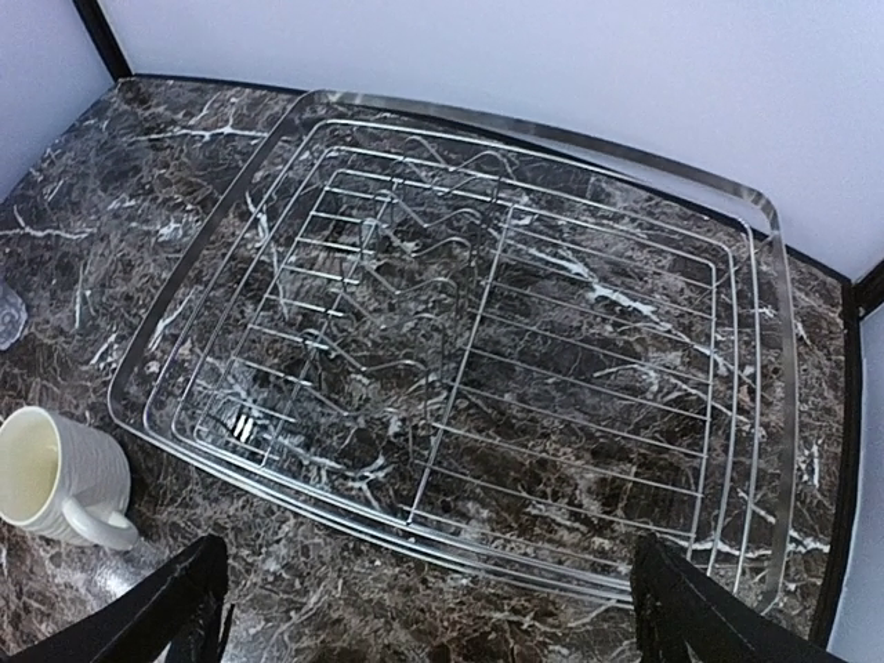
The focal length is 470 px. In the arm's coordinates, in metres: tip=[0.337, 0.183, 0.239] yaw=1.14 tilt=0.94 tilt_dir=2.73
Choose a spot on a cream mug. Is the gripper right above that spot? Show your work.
Cream mug: pixel (65, 482)
Spot straight below the gripper: (438, 568)
Error right in the image: about -0.254 m
Error up in the image: about 0.028 m
Image right, in the arm's axes = (cos(yaw), sin(yaw)) = (cos(1.14), sin(1.14)) = (0.418, 0.909)
Image up, in the arm's axes = (-sin(yaw), cos(yaw)) = (-0.909, 0.418)
Move = error right * image right + error up * image up = -0.254 * (0.418, 0.909) + 0.028 * (-0.909, 0.418) = (-0.132, -0.219) m
Goal = tip + move = (0.337, 0.183) + (-0.132, -0.219) = (0.205, -0.036) m
Length of the move = sqrt((-0.132)^2 + (-0.219)^2) = 0.256 m
Lined up (within 0.02 m)? 0.256 >= 0.02, so no
